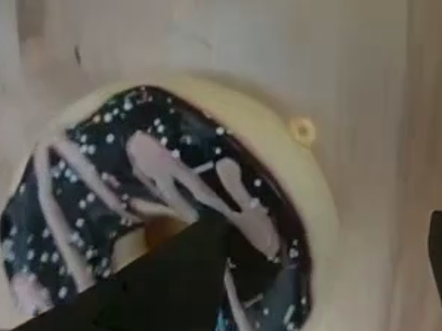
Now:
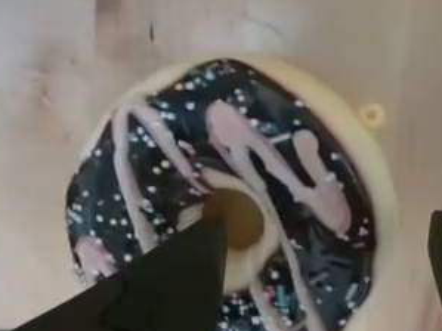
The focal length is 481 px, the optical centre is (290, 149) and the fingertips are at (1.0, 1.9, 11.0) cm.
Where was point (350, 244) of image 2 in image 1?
[281, 266]
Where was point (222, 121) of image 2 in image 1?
[143, 153]
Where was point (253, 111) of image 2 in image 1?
[174, 141]
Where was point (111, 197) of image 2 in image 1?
[40, 232]
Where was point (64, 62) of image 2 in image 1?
out of view
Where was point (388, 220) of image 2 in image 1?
[325, 237]
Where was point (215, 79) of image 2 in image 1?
[133, 109]
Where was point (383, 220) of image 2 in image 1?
[318, 239]
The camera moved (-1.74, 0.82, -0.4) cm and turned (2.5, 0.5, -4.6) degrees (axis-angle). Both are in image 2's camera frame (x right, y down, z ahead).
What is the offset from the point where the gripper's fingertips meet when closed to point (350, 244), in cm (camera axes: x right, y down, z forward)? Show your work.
In image 1: (281, 266)
Lens distortion: small
Corrected for the turn = (281, 266) rotated by (-2.5, -0.5, 4.6) degrees = (266, 287)
Parallax in x = 266 - 350 = -84 px
Pixels from centre = 266 - 290 = -24 px
Depth = (focal length · move right - pixels from centre · move ahead) / parallax = (481 · (-1.74) - (-24) · (-0.4)) / (-84) = (-836.94 - 9.6) / (-84) = -846.54 / (-84) = 10.1 cm
Right of the camera = (x - centre x) · depth / focal length = (350 - 290) · 10.1 / 481 = 1.3 cm
Down from the camera = (y - centre y) · depth / focal length = (244 - 149) · 10.1 / 481 = 2.0 cm
From the fingertips = (right, down, depth) - fingertips = (1.3, 2.0, 10.1) - (1.0, 1.9, 11.0) = (0.3, 0.1, -0.9) cm
Would closing now pinch that exact spot? yes
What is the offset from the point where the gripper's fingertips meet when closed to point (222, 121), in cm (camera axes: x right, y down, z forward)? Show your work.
In image 1: (143, 153)
Lens distortion: small
Corrected for the turn = (143, 153) rotated by (-2.5, -0.5, 4.6) degrees = (138, 162)
Parallax in x = 138 - 222 = -84 px
Pixels from centre = 138 - 290 = -152 px
Depth = (focal length · move right - pixels from centre · move ahead) / parallax = (481 · (-1.74) - (-152) · (-0.4)) / (-84) = (-836.94 - 60.8) / (-84) = -897.74 / (-84) = 10.7 cm
Right of the camera = (x - centre x) · depth / focal length = (222 - 290) · 10.7 / 481 = -1.5 cm
Down from the camera = (y - centre y) · depth / focal length = (121 - 149) · 10.7 / 481 = -0.6 cm
From the fingertips = (right, down, depth) - fingertips = (-1.5, -0.6, 10.7) - (1.0, 1.9, 11.0) = (-2.5, -2.5, -0.3) cm
Would closing now pinch that exact spot? no
